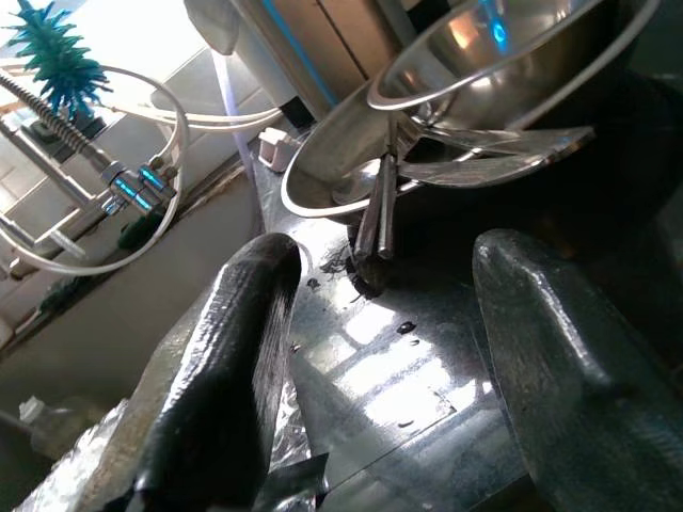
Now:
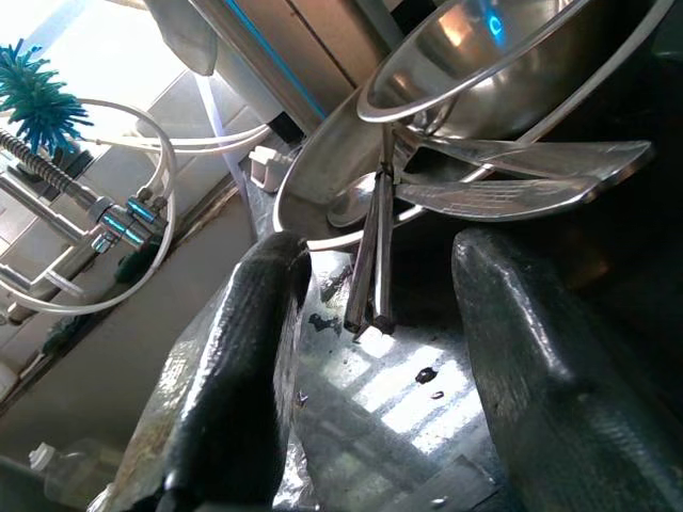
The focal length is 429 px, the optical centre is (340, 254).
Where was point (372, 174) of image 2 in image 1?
[377, 160]
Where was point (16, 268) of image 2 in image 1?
[22, 225]
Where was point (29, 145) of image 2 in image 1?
[50, 105]
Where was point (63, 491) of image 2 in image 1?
[49, 444]
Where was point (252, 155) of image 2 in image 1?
[262, 135]
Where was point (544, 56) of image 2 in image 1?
[538, 63]
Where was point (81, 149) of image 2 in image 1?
[95, 116]
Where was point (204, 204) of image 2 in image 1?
[210, 180]
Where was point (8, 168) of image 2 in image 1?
[21, 126]
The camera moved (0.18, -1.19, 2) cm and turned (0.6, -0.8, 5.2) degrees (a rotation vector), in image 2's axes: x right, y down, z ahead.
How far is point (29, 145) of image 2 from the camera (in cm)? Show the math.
Match in image 1: (50, 105)
Lens distortion: small
Without the rotation = (50, 105) rotated by (-0.6, 0.8, -5.2) degrees = (48, 138)
Shift in x = 48 - 29 = 19 px
Pixels from centre = 48 - 340 = -292 px
Depth = (focal length * move right - pixels from centre * move ahead) / shift = (429 * 0.18 - (-292) * 2) / 19 = (77.22 - (-584)) / 19 = 661.22 / 19 = 34.8 cm
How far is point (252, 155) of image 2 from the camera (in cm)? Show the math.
Match in image 1: (262, 135)
Lens distortion: small
Without the rotation = (262, 135) rotated by (-0.6, 0.8, -5.2) degrees = (258, 147)
Shift in y = 147 - 155 = -8 px, too small to triangulate
Depth by eye ~ 40.7 cm
